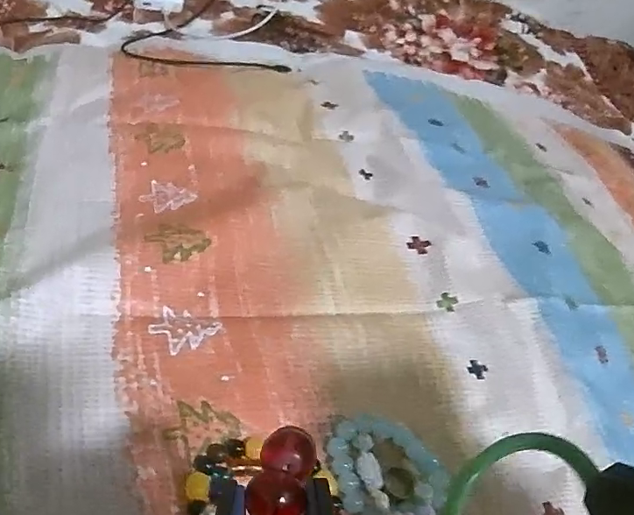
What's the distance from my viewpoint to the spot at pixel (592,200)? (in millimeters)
Approximately 645 mm.

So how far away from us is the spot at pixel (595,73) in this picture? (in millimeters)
Its depth is about 1003 mm.

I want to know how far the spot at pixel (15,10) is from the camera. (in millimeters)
The depth is 591 mm.

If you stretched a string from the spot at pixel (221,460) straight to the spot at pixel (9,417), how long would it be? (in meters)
Approximately 0.115 m.

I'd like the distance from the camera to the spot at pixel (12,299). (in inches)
It's roughly 10.7 in from the lens.

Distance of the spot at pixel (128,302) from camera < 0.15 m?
no

